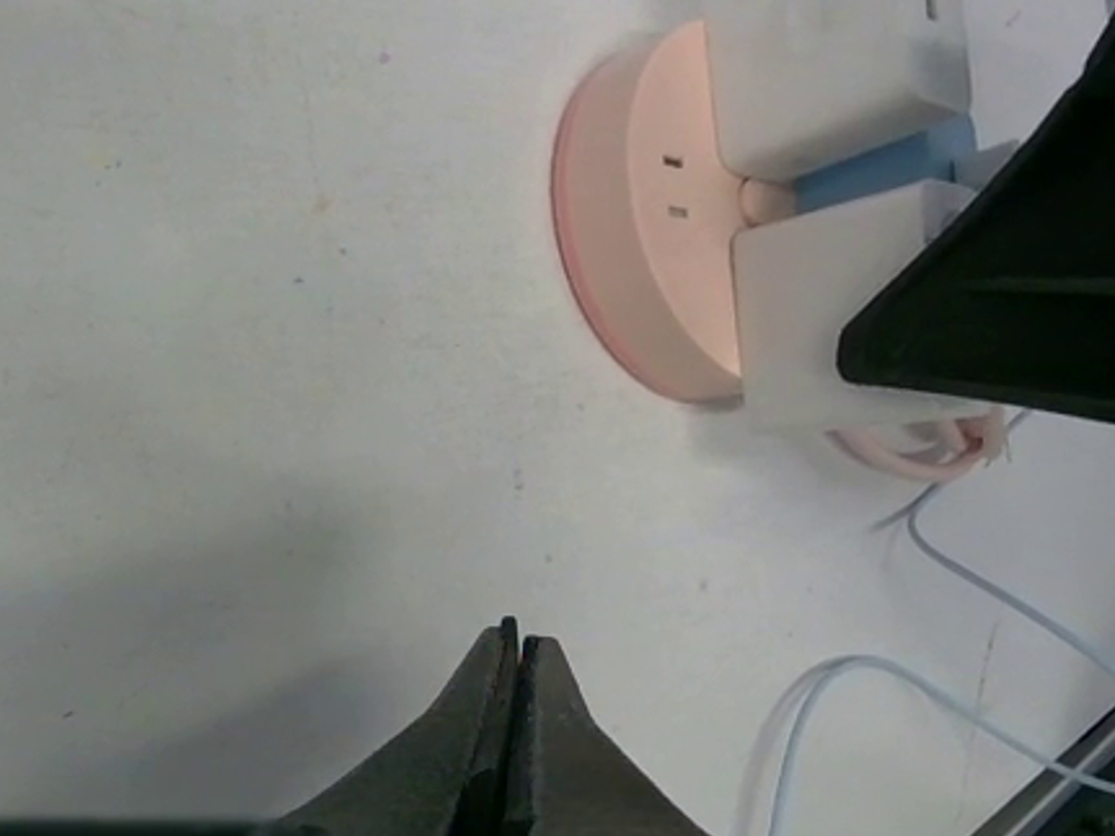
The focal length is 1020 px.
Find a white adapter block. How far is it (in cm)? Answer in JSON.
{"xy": [836, 24], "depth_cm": 23.8}
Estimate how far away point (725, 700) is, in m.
0.304
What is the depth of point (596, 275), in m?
0.263
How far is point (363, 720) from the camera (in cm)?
22.2
